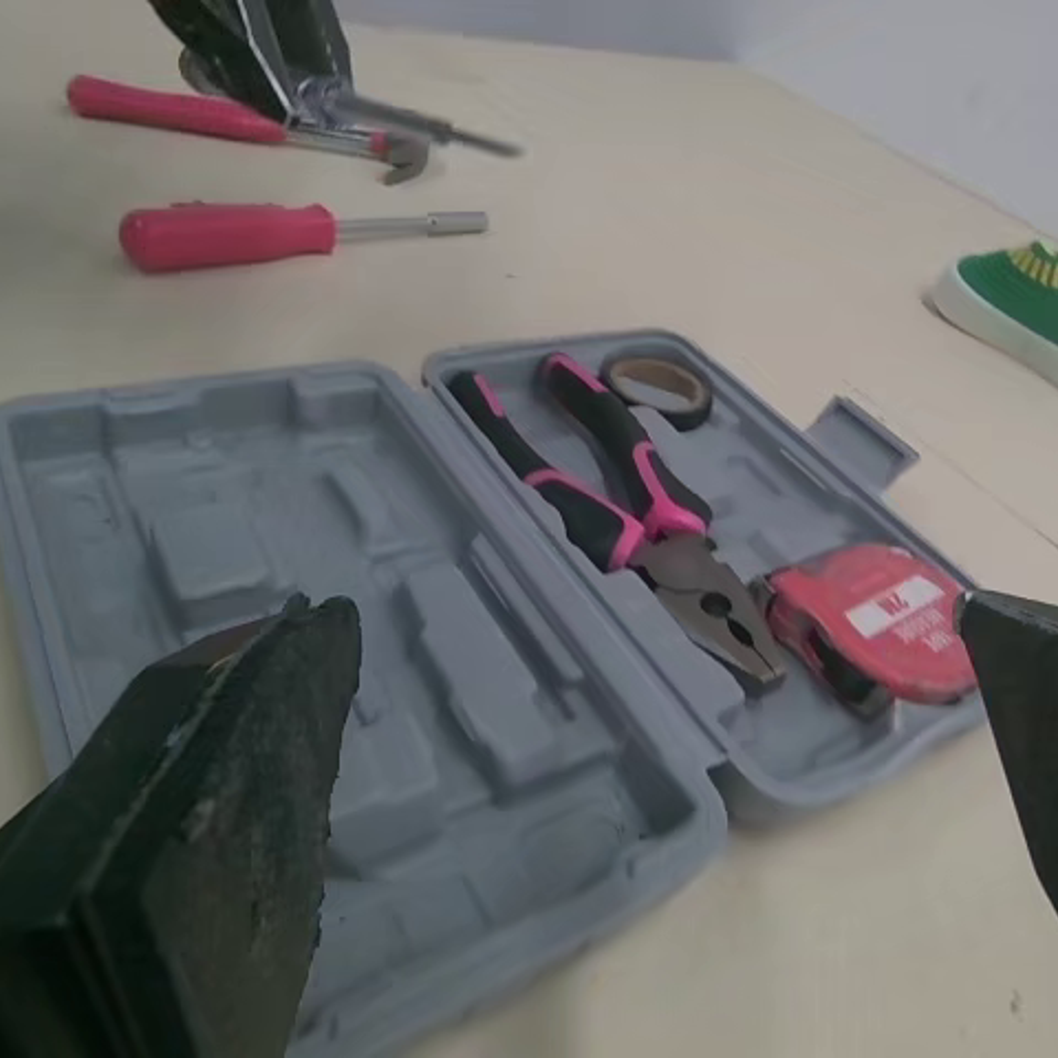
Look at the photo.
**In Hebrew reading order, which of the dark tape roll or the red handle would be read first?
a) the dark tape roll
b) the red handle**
a

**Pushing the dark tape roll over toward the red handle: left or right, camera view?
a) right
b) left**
b

